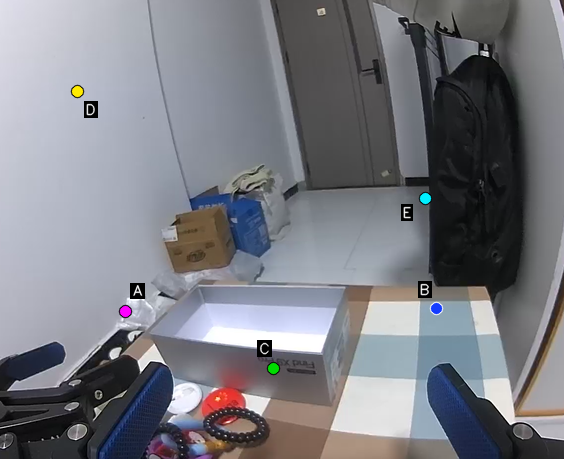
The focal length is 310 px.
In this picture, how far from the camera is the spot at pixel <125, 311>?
Roughly 108.6 cm.
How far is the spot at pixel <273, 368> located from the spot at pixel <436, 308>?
I'd say 20.8 cm.
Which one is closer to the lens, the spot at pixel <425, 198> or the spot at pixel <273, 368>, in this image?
Looks like the spot at pixel <273, 368>.
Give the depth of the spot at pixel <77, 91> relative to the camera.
Depth: 89.8 cm.
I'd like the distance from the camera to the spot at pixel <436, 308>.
I'd say 31.4 cm.
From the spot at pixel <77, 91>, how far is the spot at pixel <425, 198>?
Around 218.3 cm.
